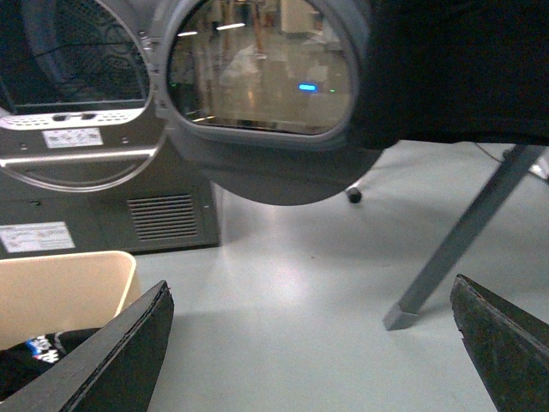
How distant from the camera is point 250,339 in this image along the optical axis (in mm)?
751

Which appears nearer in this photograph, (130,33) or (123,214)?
(130,33)

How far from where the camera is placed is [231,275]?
901mm

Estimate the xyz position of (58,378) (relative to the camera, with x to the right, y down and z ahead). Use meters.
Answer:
(-0.041, 0.032, 0.064)

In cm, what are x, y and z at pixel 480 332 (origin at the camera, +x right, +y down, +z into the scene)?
(5.2, 3.1, 8.5)

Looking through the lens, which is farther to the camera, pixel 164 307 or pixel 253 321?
pixel 253 321

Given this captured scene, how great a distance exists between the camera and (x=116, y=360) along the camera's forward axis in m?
0.071

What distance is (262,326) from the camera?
0.776m

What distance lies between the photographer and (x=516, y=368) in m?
0.075

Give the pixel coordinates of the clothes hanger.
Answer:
(467,236)

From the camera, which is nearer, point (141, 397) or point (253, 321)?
point (141, 397)

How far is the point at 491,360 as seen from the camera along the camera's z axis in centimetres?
8.2

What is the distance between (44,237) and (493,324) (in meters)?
1.029

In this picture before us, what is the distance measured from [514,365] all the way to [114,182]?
2.902ft

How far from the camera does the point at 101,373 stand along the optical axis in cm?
6.6

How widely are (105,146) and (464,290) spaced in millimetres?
848

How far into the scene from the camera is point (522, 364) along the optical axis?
0.242 feet
